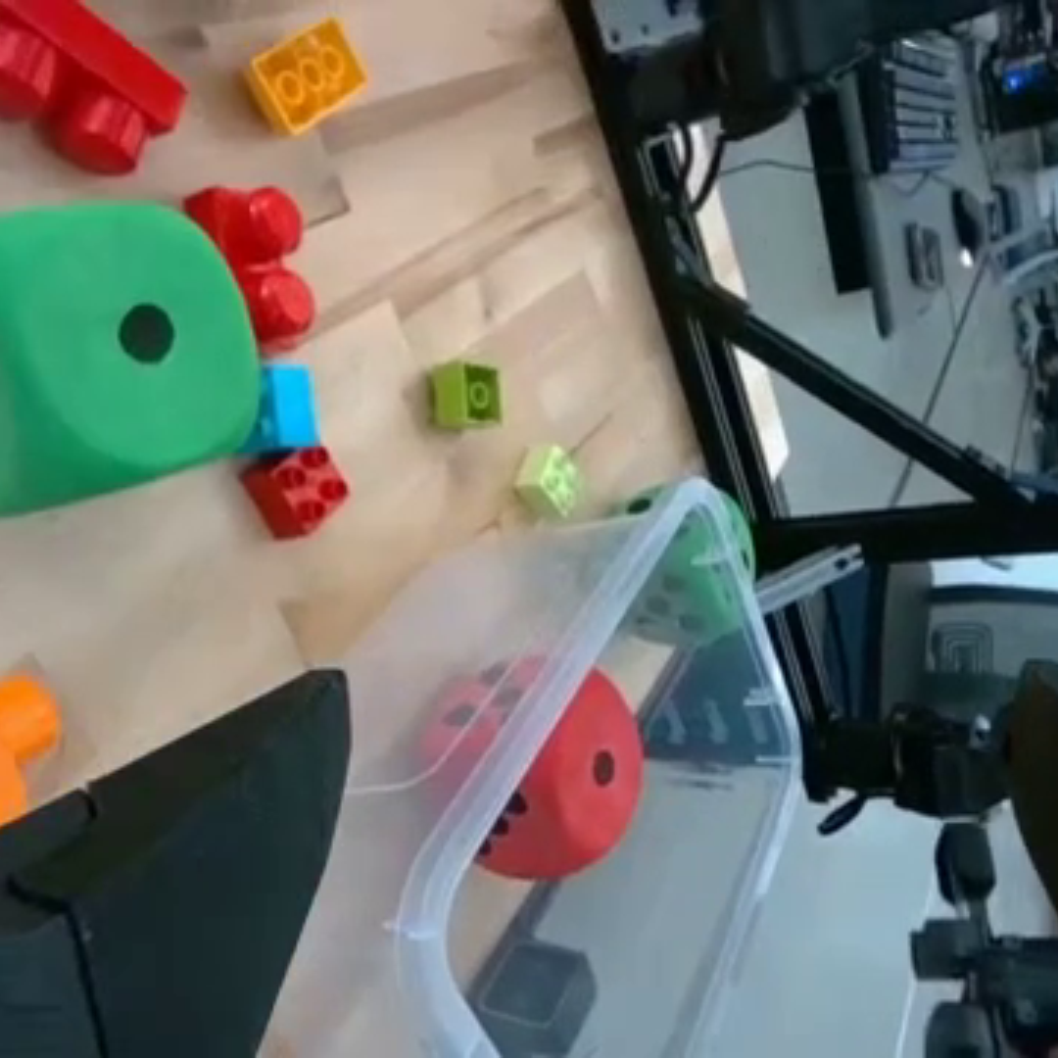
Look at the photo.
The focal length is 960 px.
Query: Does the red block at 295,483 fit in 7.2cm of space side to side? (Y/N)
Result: Y.
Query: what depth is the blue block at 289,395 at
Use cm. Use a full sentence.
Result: From where the picture was taken, the blue block at 289,395 is about 37.2cm away.
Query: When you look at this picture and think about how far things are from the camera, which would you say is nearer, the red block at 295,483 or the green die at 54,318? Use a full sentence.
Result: Between the green die at 54,318 and the red block at 295,483, the nearer to the camera turns out to be the green die.
